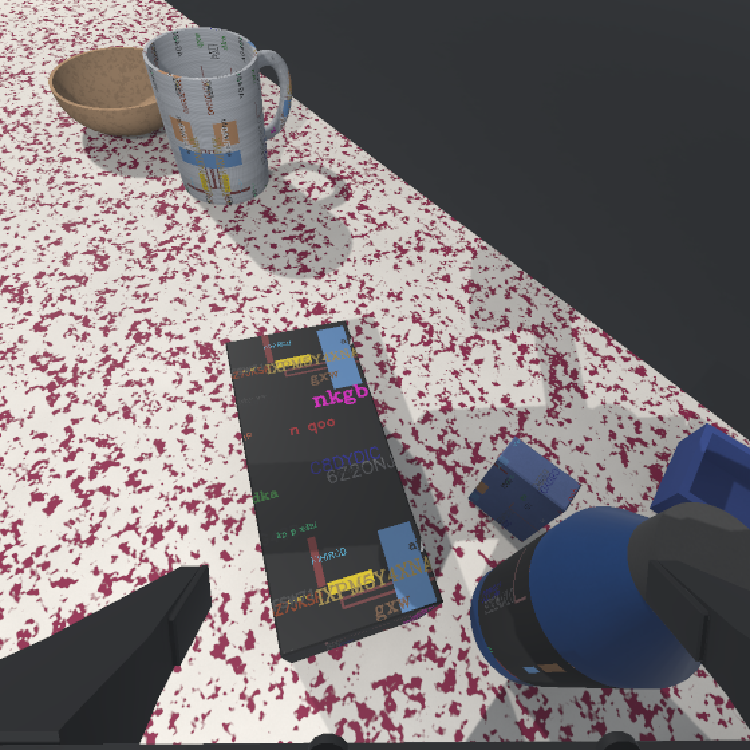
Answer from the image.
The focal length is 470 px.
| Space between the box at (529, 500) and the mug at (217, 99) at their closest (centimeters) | 28.1 |
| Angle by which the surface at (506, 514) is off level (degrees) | 90 |
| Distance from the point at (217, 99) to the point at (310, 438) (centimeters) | 24.4 |
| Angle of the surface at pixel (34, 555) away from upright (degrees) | 90 |
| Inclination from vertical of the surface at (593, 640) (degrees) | 27 |
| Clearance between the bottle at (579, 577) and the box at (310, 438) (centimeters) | 2.6 |
